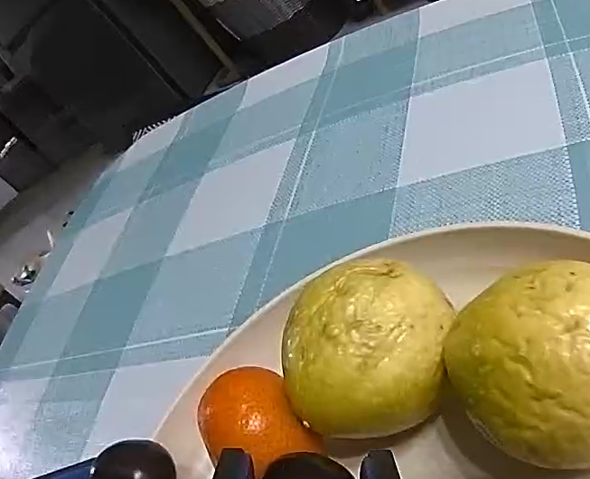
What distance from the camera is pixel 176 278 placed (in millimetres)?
312

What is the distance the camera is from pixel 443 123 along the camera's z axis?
0.268m

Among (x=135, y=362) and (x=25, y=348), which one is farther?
(x=25, y=348)

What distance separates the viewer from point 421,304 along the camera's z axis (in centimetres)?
14.1

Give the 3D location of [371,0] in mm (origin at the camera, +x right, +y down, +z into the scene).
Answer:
(285, -929, 1984)

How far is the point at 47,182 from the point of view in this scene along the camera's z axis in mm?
3079

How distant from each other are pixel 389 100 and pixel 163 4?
7.548 ft

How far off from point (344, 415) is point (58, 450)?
20.7 centimetres

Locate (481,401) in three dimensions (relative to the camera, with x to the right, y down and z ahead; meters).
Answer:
(0.042, 0.035, 0.116)

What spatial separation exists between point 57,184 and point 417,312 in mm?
3126

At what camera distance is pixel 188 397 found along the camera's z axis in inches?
7.61

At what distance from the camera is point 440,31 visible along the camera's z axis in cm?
34.1

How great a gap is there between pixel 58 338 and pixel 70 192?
2.550m

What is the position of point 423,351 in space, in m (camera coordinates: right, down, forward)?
(0.033, 0.028, 0.136)

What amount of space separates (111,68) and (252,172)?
85.99 inches

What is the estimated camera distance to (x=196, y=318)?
0.275 meters

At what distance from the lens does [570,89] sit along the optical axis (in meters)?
0.232

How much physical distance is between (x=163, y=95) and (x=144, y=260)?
2173 millimetres

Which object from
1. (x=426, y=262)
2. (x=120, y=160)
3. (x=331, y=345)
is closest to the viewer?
(x=331, y=345)

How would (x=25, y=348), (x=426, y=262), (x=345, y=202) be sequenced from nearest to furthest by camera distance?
(x=426, y=262), (x=345, y=202), (x=25, y=348)

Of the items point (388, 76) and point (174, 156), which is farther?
point (174, 156)

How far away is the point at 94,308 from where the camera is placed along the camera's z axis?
0.352 m

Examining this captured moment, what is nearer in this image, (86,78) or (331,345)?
(331,345)
